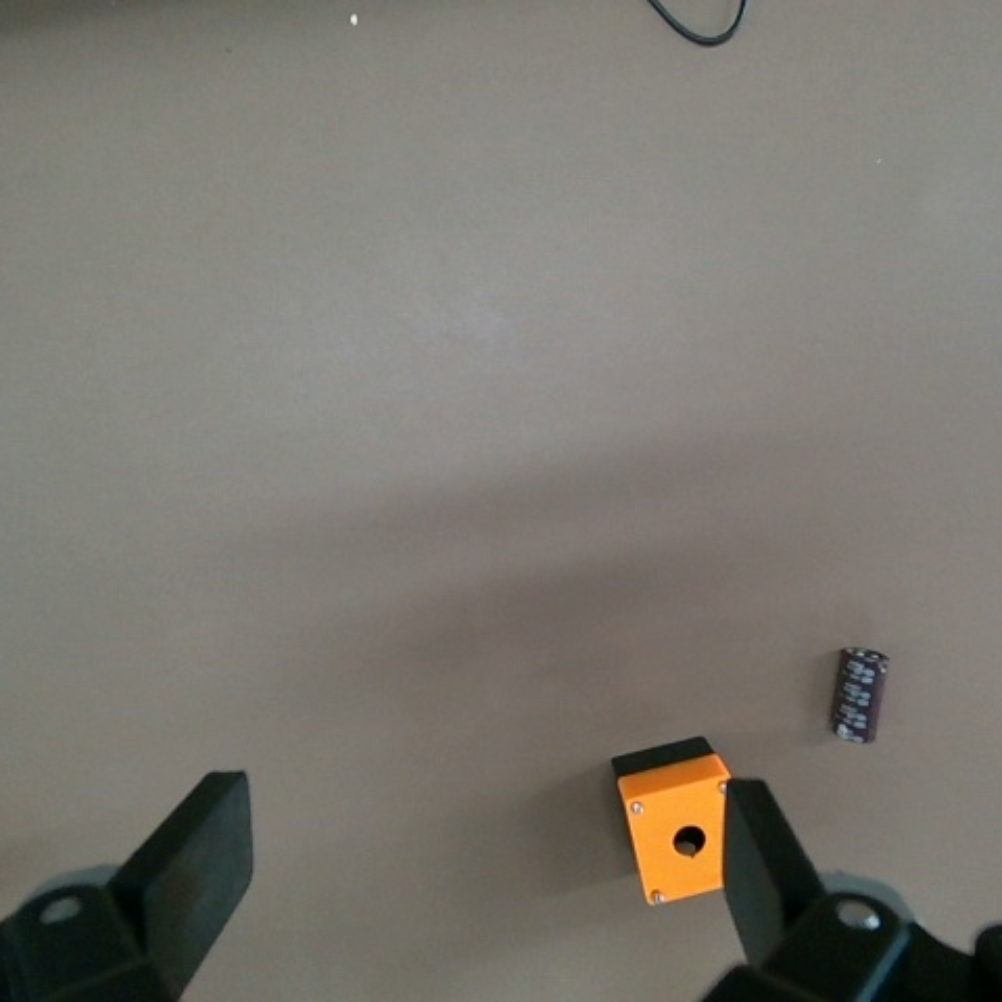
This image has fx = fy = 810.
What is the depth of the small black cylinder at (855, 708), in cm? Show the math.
Physical size ≈ 6.7 cm
Edge pixels: (850, 742), (865, 649)
Size in pixels = sqrt((865 - 850)^2 + (742 - 649)^2) = 94 px
Distance from the camera = focal length * physical size / size in pixels = 810 * 6.7 / 94 = 57.7 cm
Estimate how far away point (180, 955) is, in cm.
12.1
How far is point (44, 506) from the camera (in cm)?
52.5
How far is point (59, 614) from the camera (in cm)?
53.4
